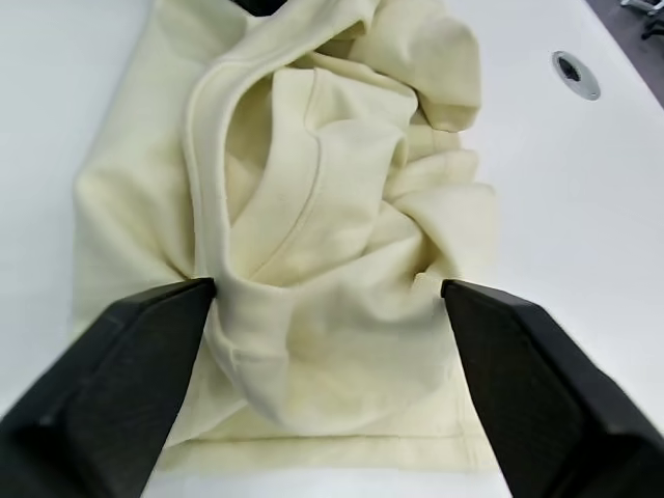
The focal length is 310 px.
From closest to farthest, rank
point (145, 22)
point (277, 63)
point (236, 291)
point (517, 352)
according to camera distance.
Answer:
point (517, 352)
point (236, 291)
point (277, 63)
point (145, 22)

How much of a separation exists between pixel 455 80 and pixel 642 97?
31.2 centimetres

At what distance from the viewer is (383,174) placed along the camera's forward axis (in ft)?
0.403

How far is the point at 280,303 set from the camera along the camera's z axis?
0.093 meters

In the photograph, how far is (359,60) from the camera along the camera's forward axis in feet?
0.545

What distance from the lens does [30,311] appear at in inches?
4.92

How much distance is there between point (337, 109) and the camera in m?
0.135

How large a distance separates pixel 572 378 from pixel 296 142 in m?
0.106

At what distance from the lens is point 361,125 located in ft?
0.424

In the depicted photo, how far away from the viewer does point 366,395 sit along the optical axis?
11.2 centimetres

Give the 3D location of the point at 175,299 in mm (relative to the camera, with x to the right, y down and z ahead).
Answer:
(-39, 8, 79)

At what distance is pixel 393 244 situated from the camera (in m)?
0.110

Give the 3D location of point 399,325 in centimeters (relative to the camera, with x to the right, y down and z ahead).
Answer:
(2.2, 1.9, 10.3)

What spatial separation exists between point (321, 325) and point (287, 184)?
5.1 centimetres

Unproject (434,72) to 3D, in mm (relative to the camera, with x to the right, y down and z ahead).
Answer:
(55, -103, 168)

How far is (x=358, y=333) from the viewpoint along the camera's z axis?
0.104 meters

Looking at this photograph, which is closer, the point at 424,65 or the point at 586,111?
the point at 424,65

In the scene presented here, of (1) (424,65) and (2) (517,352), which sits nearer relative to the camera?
(2) (517,352)

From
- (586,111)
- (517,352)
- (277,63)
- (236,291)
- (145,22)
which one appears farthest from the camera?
(586,111)

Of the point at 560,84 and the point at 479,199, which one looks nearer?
the point at 479,199

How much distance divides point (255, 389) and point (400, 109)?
14.1 cm

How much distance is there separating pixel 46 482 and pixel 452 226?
125mm

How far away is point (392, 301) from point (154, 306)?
0.224ft
